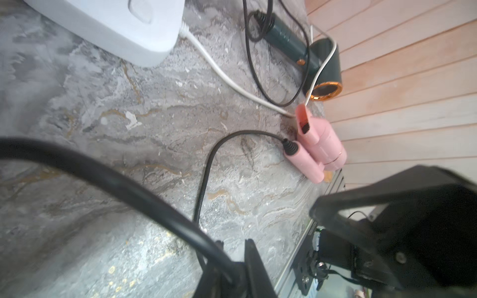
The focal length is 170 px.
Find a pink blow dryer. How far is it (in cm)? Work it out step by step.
Pixel: (317, 152)
Edge pixels: (293, 164), (330, 125)
Size in pixels = sqrt((330 - 293)**2 + (164 - 125)**2) = 54 px
Real size ~ 9.7 cm
Distance = focal length * real size / size in pixels = 170 * 9.7 / 54 = 30.5 cm
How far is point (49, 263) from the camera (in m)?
0.099
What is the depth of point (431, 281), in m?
0.104
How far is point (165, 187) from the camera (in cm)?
15.0
